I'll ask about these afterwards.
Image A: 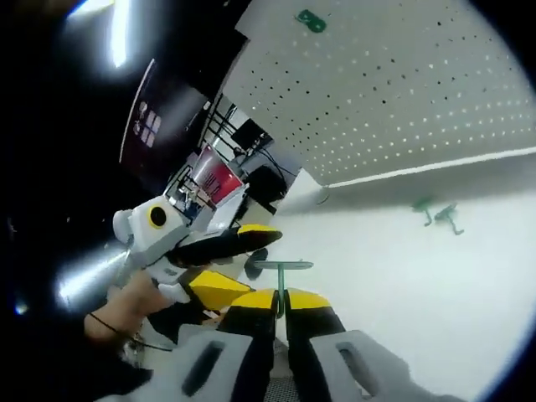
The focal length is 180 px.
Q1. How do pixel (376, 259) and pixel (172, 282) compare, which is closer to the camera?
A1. pixel (172, 282)

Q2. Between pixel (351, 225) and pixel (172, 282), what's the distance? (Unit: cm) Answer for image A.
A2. 31.5 cm

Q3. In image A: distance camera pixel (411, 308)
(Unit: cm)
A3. 14.6 cm

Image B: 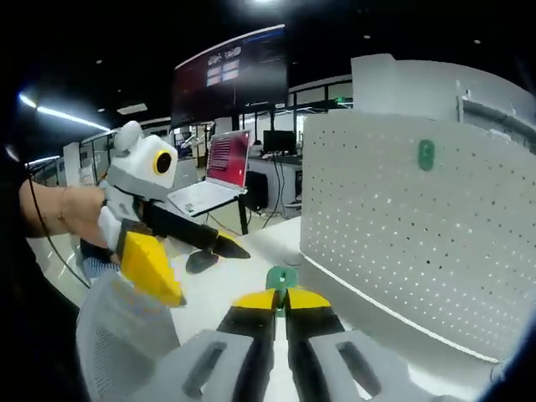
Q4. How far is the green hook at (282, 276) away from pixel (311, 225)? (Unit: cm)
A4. 30.8 cm

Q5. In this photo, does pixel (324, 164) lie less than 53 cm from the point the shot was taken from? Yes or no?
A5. yes

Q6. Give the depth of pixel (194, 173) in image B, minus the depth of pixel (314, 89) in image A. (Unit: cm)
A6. 375.8 cm

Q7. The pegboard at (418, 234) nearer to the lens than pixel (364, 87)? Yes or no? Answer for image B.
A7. yes

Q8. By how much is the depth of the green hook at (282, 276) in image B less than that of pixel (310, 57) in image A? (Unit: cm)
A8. 6.3 cm

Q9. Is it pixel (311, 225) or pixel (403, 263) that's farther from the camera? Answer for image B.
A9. pixel (311, 225)

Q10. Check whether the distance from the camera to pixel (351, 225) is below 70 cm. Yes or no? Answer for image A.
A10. yes

